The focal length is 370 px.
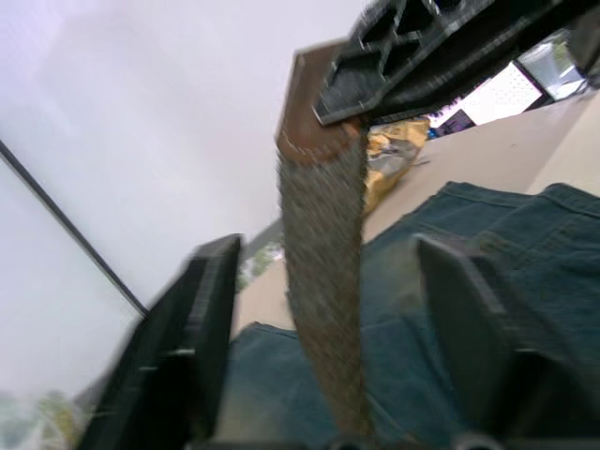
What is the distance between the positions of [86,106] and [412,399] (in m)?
0.698

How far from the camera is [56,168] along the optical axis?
2.041ft

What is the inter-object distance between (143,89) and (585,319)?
741mm

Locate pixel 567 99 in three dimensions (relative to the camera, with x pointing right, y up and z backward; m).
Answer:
(0.393, 0.181, -0.531)

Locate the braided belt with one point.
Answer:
(324,235)

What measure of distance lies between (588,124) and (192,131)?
630 millimetres

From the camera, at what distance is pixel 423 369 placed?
0.256 metres

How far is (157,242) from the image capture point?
0.674 metres

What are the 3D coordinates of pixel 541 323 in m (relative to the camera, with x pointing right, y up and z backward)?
(0.043, -0.018, -0.064)

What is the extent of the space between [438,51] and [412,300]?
0.870ft

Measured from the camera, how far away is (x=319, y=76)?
4.63 inches

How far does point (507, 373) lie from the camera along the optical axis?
6.1 centimetres

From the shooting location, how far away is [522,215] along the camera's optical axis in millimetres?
338

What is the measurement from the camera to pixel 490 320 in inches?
2.57

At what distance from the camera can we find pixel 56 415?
32.4 cm

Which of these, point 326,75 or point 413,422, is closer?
point 326,75

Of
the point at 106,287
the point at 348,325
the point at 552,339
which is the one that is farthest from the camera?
the point at 106,287
